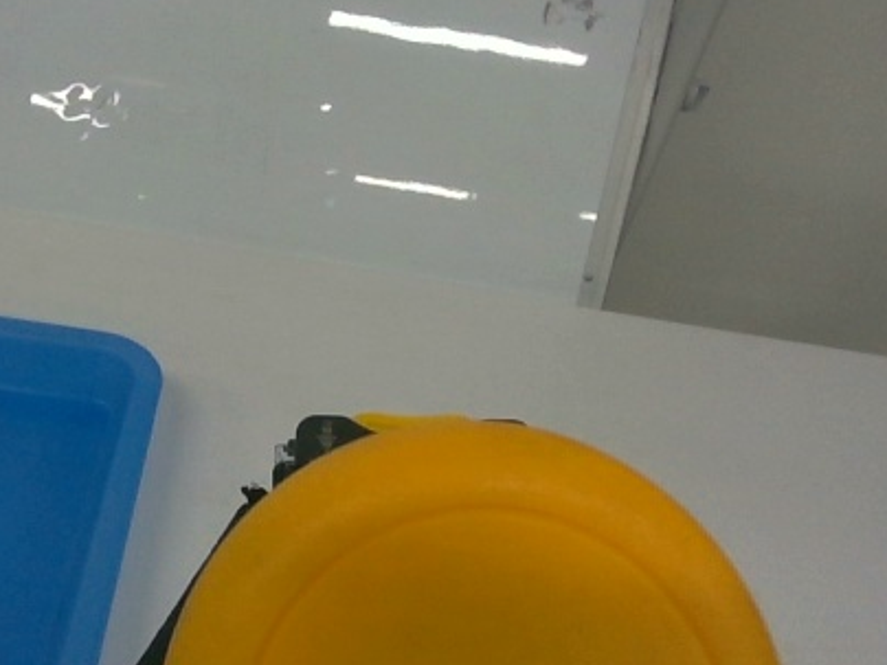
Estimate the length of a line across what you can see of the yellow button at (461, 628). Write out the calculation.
Actual size ≈ 4.2 cm
Endpoints: (176, 628), (767, 628)
Apparent size = 767 - 176 = 591 px
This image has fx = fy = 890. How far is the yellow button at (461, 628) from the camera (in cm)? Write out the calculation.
Depth = focal length × actual size / apparent size = 890 × 4.2 / 591 = 6.3 cm
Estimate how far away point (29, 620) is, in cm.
35.0
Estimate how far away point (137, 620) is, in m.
0.360
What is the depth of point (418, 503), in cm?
6.3
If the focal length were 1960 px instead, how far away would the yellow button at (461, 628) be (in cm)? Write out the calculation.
Depth = focal length × actual size / apparent size = 1960 × 4.2 / 591 = 13.9 cm
